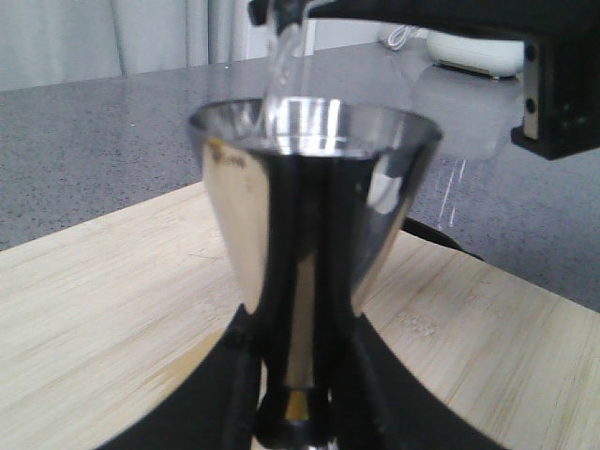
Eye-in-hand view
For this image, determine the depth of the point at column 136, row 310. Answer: In this image, the depth of the point at column 136, row 310 is roughly 0.224 meters.
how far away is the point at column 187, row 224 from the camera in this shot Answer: Seen from the camera, the point at column 187, row 224 lies at a depth of 0.294 meters.
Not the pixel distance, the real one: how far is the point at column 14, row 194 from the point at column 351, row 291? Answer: Taking depth into account, the point at column 14, row 194 and the point at column 351, row 291 are 0.330 meters apart.
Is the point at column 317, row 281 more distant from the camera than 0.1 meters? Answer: nope
